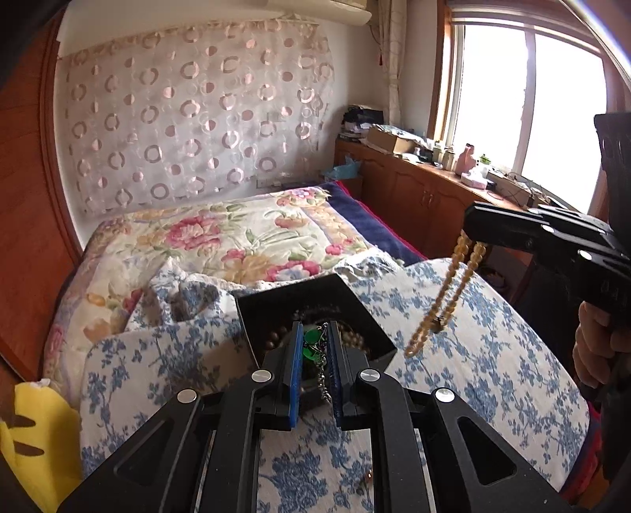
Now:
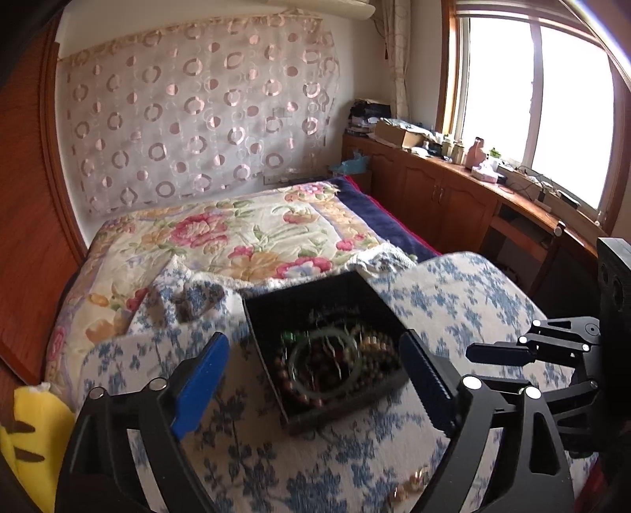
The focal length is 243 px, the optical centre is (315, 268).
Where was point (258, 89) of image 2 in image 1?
[254, 94]
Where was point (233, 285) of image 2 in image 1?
[226, 287]
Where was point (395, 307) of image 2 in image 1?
[373, 308]
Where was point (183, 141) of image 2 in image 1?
[179, 144]
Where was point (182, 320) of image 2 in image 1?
[176, 319]
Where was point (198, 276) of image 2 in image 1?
[193, 277]
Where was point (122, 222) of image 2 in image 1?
[118, 223]
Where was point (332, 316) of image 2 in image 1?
[315, 315]
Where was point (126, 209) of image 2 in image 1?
[121, 210]
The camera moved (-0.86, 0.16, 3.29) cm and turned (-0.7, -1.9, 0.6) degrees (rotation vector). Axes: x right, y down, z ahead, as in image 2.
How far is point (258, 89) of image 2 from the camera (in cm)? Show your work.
Same point in image 1: (254, 94)
Lens distortion: too large to triangulate
Depth ≈ 146.5 cm
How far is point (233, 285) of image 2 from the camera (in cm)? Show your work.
Same point in image 1: (226, 287)
Lens distortion: small
With the camera's turn undone = (226, 287) rotated by (0.7, 1.9, -0.6) degrees = (235, 285)
Disparity in x = 235 - 233 = 2 px, too small to triangulate
Depth ≈ 66.3 cm
